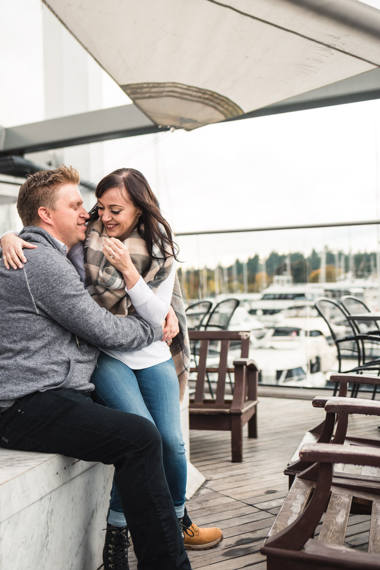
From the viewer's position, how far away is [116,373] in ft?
6.40

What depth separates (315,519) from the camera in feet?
4.46

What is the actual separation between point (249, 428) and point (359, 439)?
1863 millimetres

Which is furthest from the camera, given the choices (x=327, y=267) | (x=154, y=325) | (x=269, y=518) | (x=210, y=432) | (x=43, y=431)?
(x=327, y=267)

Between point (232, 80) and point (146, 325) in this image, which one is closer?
point (146, 325)

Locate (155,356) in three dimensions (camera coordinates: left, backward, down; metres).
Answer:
(0.14, -2.09, 0.29)

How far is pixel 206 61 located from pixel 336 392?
3066 mm

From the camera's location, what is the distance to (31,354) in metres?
1.74

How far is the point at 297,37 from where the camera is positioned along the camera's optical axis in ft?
9.97

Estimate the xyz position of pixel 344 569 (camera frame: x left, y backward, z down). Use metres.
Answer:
(-0.40, -1.35, 0.73)

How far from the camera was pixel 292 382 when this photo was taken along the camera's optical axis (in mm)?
5779

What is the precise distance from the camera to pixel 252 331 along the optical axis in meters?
5.83

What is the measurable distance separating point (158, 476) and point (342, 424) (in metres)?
0.73

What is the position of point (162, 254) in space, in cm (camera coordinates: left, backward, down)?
(11, -216, -13)

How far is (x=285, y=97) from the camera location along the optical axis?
3.79 metres

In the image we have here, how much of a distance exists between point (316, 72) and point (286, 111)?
5.42ft

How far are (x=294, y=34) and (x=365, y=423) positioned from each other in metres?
3.02

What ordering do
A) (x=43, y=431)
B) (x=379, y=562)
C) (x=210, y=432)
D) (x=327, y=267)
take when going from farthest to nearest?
(x=327, y=267)
(x=210, y=432)
(x=43, y=431)
(x=379, y=562)

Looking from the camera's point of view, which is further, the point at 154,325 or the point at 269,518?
the point at 269,518

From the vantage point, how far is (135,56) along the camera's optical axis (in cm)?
334

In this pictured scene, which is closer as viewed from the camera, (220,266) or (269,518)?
(269,518)

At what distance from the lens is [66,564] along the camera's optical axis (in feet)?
5.92

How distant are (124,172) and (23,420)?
3.39ft
